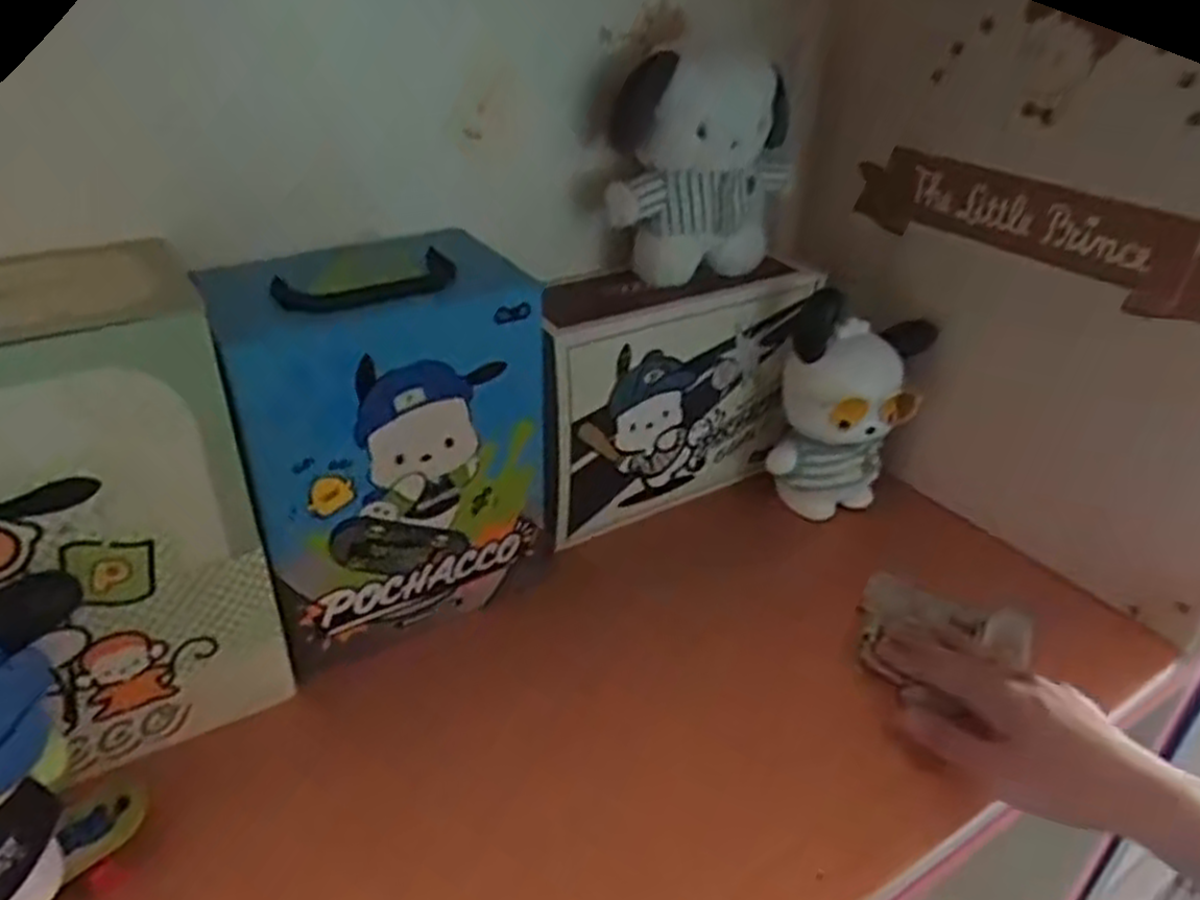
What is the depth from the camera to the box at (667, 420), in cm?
69.3
